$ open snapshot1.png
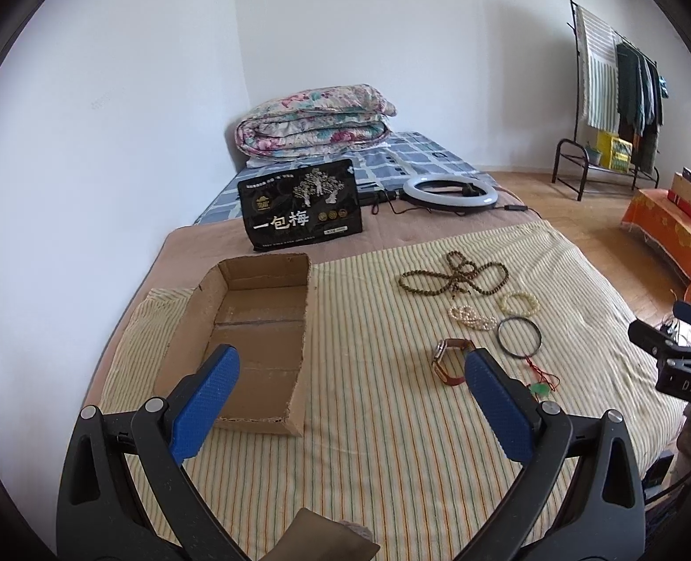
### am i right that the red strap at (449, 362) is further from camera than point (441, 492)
yes

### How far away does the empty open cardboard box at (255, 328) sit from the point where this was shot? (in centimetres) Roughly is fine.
37 centimeters

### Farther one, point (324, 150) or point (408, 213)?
point (324, 150)

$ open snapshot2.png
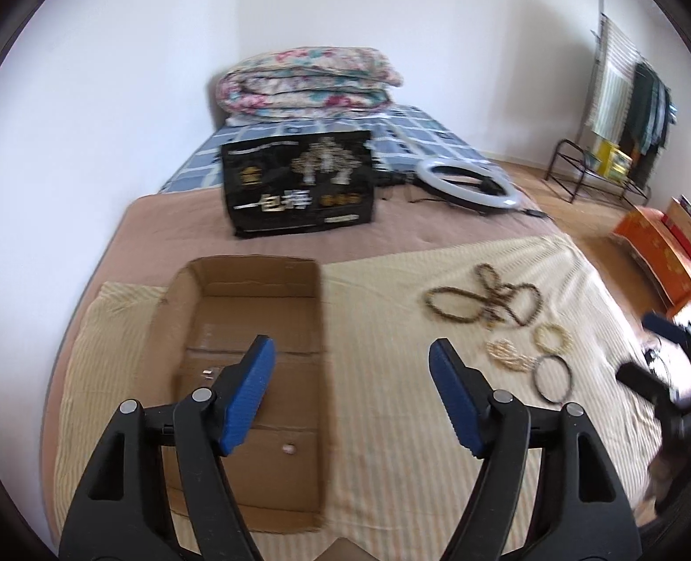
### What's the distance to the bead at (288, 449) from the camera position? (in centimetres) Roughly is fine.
21 centimeters

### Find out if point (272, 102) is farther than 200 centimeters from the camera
no

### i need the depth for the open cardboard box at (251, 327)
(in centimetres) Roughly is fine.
29 centimeters

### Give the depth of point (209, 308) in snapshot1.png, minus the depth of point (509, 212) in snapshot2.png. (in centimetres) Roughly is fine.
-12 centimeters

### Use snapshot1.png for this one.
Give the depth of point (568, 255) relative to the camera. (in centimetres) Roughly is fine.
41 centimeters

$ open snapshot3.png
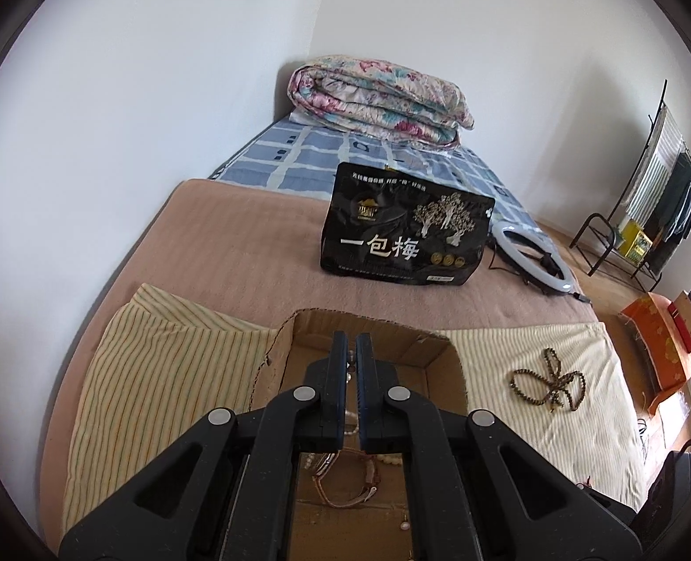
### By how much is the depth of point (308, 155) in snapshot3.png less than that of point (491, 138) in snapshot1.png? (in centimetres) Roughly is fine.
86 centimeters

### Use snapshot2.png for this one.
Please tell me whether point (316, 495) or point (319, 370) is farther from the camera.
point (319, 370)

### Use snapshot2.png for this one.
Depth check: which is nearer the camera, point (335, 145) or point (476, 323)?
point (476, 323)

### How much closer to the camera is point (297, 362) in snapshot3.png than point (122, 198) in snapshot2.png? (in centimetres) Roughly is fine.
16 centimeters

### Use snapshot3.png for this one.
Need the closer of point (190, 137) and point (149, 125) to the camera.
point (149, 125)

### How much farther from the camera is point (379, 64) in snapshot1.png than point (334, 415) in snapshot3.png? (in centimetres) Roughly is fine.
117 centimeters

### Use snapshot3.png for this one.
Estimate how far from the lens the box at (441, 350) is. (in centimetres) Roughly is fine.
26 centimeters

